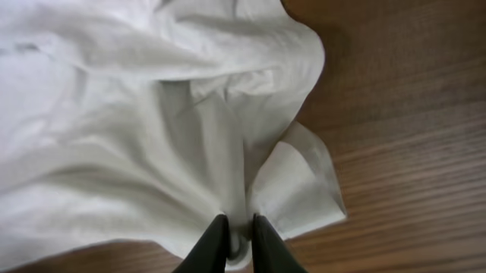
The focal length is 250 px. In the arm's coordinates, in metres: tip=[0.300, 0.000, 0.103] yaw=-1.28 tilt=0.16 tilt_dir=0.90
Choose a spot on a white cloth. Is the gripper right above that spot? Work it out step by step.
White cloth: at (156, 87)
Spot straight below the gripper: (254, 139)
Gap right in the image ≈ -0.080 m
Gap up in the image ≈ 0.041 m
Image right, in the arm's axes = (cos(yaw), sin(yaw)) = (cos(-1.28), sin(-1.28)) = (0.287, -0.958)
Image up, in the arm's axes = (-sin(yaw), cos(yaw)) = (0.958, 0.287)
Move = gap right · image right + gap up · image up = -0.080 · (0.287, -0.958) + 0.041 · (0.958, 0.287) = (0.016, 0.088) m
Target = tip + move = (0.300, 0.000) + (0.016, 0.088) = (0.316, 0.088) m
Distance to move = √(0.016² + 0.088²) = 0.089 m
Lined up (within 0.02 m)? 0.089 ≥ 0.02, so no
